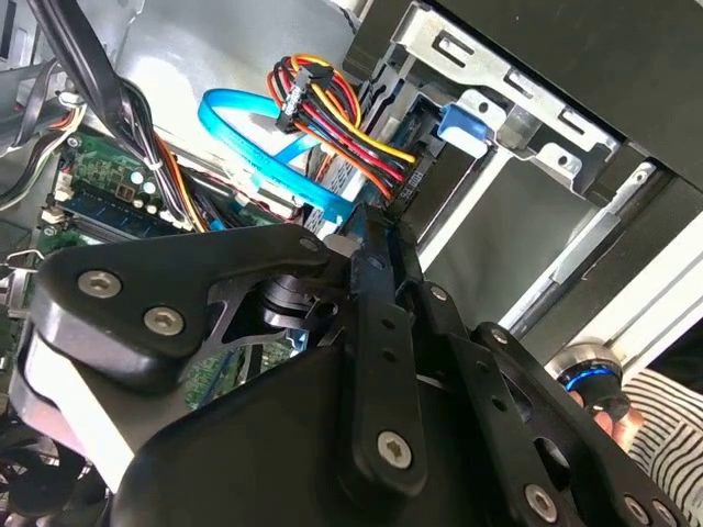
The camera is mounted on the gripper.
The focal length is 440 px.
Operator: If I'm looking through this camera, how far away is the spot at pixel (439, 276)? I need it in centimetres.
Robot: 28.6 centimetres
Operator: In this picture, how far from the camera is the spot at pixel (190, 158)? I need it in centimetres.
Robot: 29.6 centimetres
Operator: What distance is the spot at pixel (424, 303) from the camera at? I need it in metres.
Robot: 0.119 metres
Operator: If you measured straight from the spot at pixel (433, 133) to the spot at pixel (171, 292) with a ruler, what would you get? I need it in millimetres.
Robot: 107 millimetres
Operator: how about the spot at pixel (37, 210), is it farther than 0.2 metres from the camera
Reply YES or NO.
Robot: YES
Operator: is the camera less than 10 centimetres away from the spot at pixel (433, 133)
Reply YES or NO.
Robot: NO
